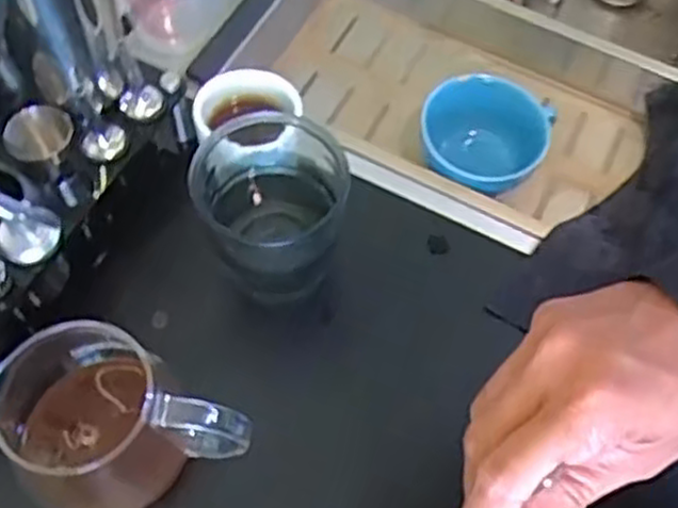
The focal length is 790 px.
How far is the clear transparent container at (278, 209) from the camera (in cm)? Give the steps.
Edge pixels: (269, 110), (269, 306)
Physical size: about 12.3 cm
Apparent size = 306 - 110 = 196 px
Distance from the camera = focal length * physical size / apparent size = 790 * 12.3 / 196 = 49.6 cm
